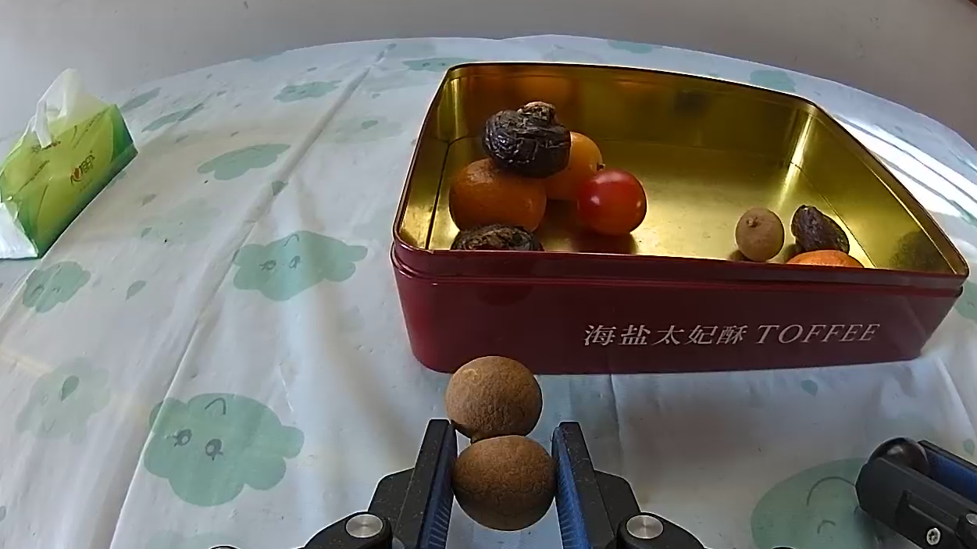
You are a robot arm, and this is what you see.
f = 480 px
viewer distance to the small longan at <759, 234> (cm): 19.1
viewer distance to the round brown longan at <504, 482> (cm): 10.2
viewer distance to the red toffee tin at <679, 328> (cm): 14.6
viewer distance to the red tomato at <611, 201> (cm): 20.0
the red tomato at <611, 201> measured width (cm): 3.1
